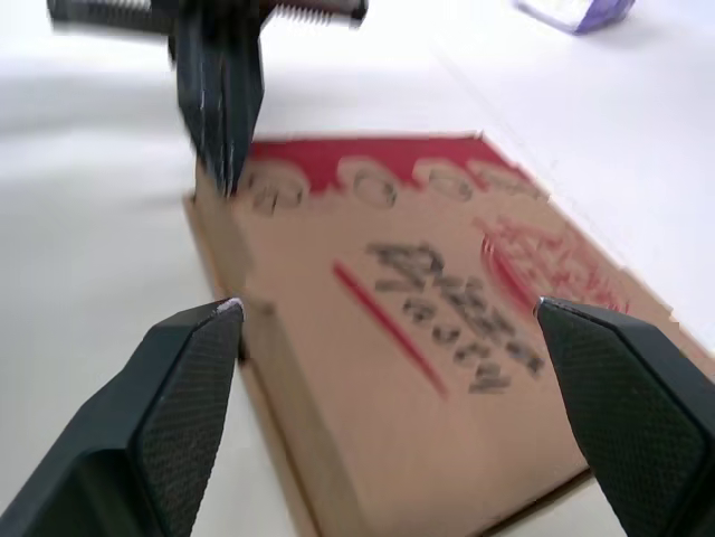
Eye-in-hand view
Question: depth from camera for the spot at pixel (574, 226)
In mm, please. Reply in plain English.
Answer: The camera is separated from the spot at pixel (574, 226) by 233 mm.

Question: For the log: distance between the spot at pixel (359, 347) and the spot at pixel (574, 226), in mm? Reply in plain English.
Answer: Straight-line distance, the spot at pixel (359, 347) to the spot at pixel (574, 226): 158 mm.

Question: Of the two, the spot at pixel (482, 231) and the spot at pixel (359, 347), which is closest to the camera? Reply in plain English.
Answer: Between the spot at pixel (482, 231) and the spot at pixel (359, 347), the one closer to the camera is the spot at pixel (359, 347).

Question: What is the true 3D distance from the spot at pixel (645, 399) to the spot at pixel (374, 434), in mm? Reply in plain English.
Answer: A string stretched from the spot at pixel (645, 399) to the spot at pixel (374, 434) would measure 69 mm.

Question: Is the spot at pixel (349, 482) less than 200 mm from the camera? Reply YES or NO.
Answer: YES

